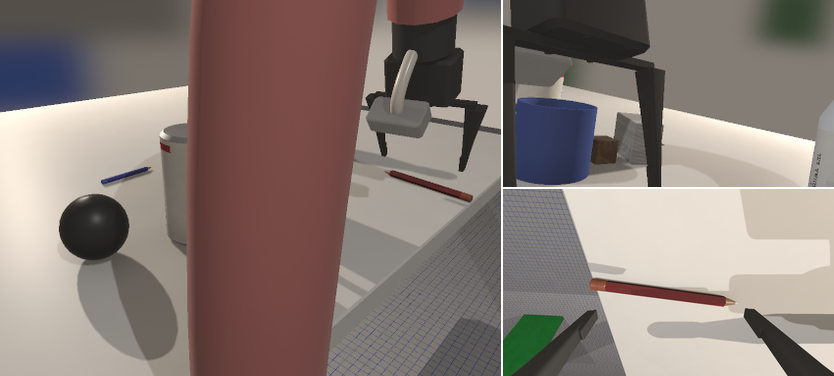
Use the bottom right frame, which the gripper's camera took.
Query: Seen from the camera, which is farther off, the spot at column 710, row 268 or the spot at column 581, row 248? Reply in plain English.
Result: Probably the spot at column 581, row 248.
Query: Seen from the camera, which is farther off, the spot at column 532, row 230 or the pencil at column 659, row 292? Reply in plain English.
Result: Probably the spot at column 532, row 230.
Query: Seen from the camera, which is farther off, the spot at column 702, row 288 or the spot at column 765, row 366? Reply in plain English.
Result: Probably the spot at column 765, row 366.
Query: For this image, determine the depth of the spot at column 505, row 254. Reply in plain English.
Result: 1192 mm.
